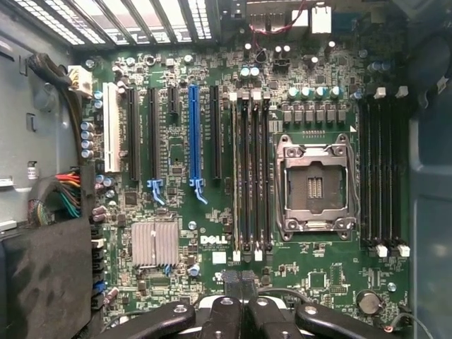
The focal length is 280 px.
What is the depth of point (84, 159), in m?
0.285
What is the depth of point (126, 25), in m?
0.240
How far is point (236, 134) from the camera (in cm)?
27.7
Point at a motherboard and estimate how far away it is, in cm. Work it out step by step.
Pixel: (227, 155)
Endpoints: (96, 185), (362, 177)
Span in the image = √((362 − 96)² + (185 − 177)²) = 266 px
Physical span ≈ 26.3 cm
Distance = focal length × physical span / span in the image = 280 × 26.3 / 266 = 27.7 cm
